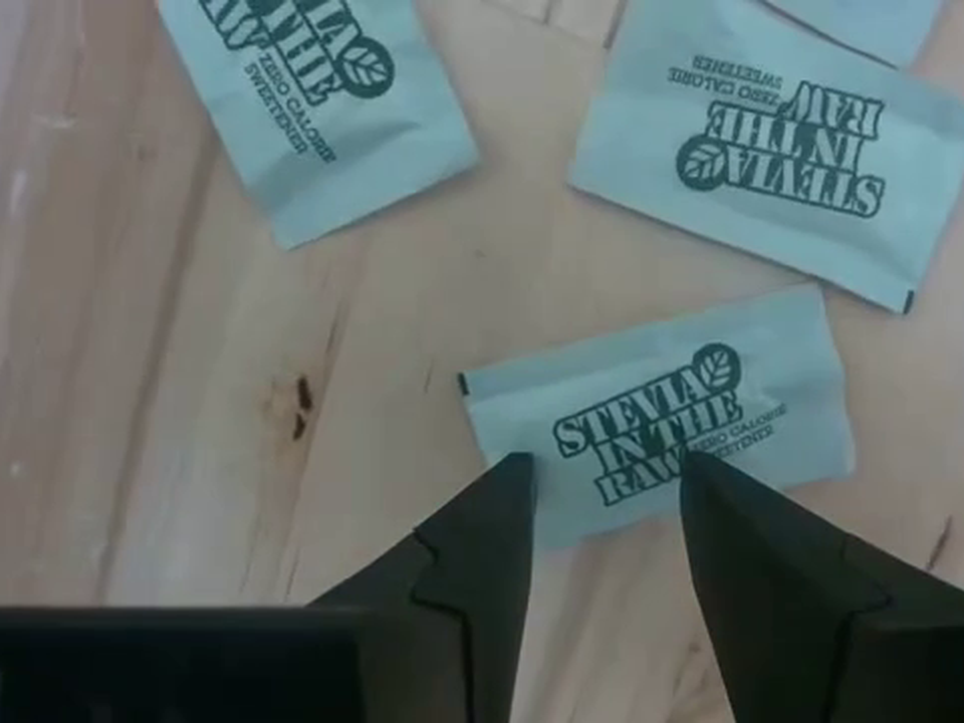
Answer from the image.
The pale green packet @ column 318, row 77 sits 8 centimetres from the gripper's fingertips.
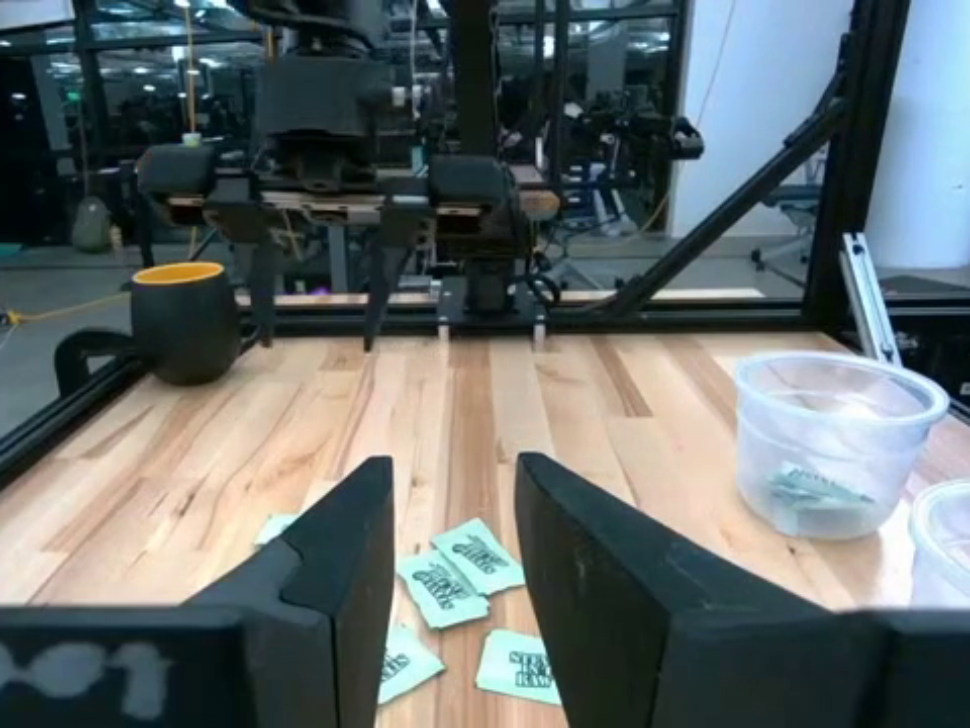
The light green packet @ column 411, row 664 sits 23 centimetres from the gripper's fingertips.
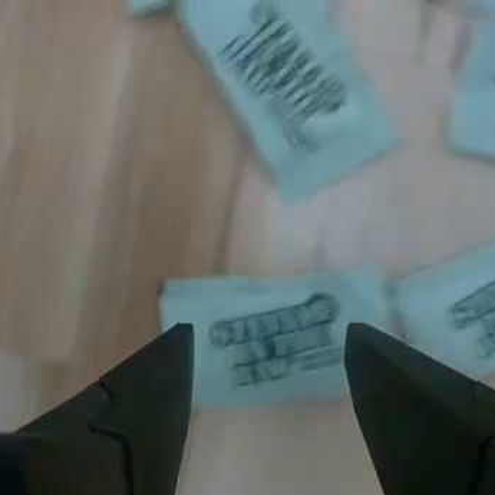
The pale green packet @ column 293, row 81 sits 7 centimetres from the gripper's fingertips.
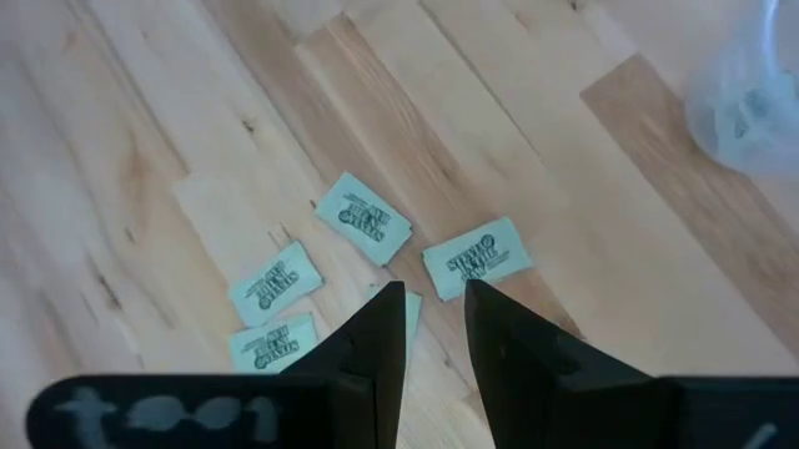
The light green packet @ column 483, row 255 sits 15 centimetres from the gripper's fingertips.
